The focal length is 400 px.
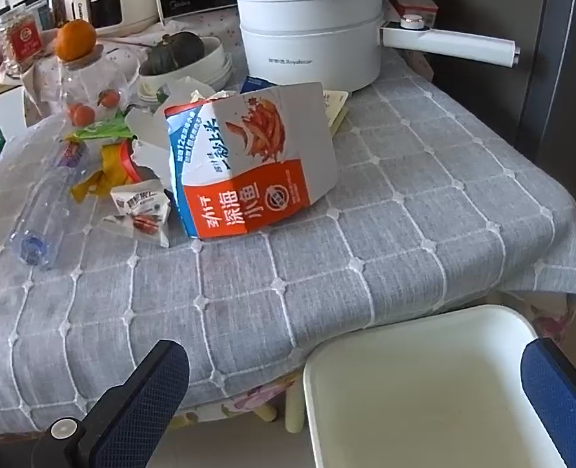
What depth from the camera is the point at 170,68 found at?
568mm

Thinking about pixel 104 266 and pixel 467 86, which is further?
pixel 467 86

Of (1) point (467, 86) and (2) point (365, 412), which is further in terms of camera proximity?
(1) point (467, 86)

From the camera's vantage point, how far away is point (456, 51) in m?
0.47

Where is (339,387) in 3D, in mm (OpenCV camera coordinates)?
(44, 144, 351)

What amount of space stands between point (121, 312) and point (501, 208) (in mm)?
377

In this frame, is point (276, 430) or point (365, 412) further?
point (276, 430)

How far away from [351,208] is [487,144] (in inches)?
8.00

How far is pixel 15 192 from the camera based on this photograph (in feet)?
1.64

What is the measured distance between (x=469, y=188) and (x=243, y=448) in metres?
0.46

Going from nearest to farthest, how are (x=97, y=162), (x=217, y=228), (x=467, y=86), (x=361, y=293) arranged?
(x=361, y=293)
(x=217, y=228)
(x=97, y=162)
(x=467, y=86)

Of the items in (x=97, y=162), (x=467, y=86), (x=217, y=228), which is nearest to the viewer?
(x=217, y=228)

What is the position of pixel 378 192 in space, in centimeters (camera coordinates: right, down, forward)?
(9.3, -4.3, 40.2)

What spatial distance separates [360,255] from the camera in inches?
13.61

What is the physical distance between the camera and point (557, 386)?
0.07 m

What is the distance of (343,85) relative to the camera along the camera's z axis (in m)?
0.54

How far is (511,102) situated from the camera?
0.58m

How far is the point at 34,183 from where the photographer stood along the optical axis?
512 millimetres

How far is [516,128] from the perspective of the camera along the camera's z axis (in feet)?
1.91

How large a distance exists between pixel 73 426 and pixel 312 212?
0.34 metres

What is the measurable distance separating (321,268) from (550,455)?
287mm

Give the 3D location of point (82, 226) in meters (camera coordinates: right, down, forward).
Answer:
(-0.246, -0.008, 0.427)

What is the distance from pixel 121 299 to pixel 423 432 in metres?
0.33
